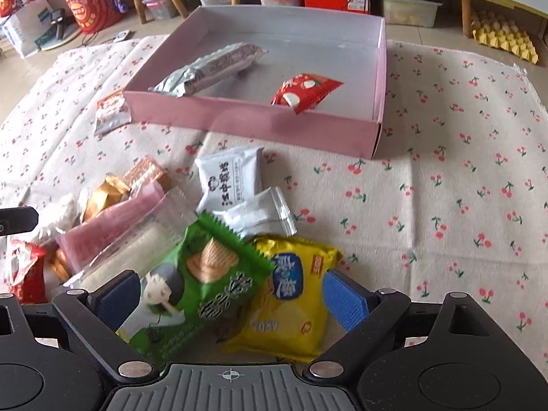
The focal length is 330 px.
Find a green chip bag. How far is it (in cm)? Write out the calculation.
Position in the image: (212, 271)
Opposite edges: (157, 264), (217, 318)
Size in pixels = sqrt((217 - 157)**2 + (318 - 264)**2) = 81 px
Actual size ~ 4.7 cm
Distance from the camera = focal length * actual size / size in pixels = 330 * 4.7 / 81 = 19.1 cm
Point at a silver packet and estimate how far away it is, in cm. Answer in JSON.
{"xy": [265, 214], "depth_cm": 23.0}
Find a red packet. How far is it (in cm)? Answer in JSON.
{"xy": [302, 92], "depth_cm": 25.4}
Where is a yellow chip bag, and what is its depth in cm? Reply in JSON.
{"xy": [285, 321], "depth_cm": 18.7}
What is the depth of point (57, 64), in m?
0.51
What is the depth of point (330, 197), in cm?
25.4
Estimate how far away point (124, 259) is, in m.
0.22
